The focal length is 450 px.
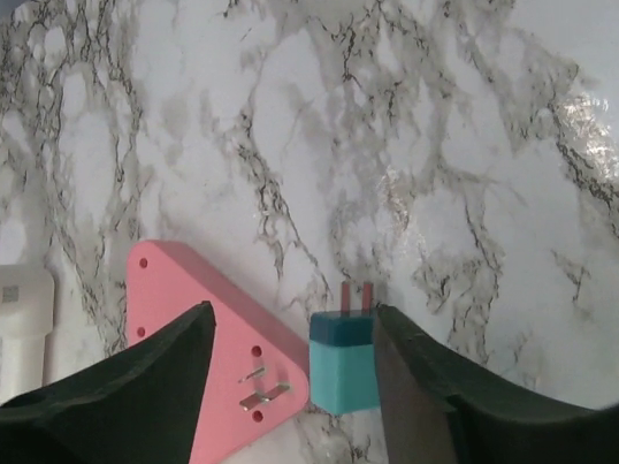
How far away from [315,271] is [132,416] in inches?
7.14

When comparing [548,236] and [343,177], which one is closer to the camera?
[548,236]

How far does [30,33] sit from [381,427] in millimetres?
372

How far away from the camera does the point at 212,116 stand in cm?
28.3

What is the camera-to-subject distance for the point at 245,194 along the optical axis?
0.273 meters

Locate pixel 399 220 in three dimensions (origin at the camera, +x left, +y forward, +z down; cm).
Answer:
(-4.8, 23.7, -0.6)

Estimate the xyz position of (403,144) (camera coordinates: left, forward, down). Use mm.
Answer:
(-49, 238, -46)

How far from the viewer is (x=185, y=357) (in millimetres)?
108

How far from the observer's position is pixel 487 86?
0.734ft

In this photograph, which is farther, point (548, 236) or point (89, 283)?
point (89, 283)

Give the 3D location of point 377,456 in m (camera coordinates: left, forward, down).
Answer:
(-0.037, 0.237, 0.121)

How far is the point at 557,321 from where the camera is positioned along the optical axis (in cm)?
20.8

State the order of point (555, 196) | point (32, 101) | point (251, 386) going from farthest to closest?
point (32, 101)
point (251, 386)
point (555, 196)

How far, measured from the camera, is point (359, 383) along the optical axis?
0.697ft

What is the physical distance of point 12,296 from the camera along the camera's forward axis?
0.291m

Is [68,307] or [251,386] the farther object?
[68,307]

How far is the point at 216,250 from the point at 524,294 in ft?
0.572

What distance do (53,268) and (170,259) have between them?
0.133m

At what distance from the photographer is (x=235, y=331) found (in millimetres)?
237

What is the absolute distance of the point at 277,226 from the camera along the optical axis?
26.4cm

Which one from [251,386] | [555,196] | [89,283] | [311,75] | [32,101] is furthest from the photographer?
[32,101]

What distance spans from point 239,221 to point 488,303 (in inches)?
5.79

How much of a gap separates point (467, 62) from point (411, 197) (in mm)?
72
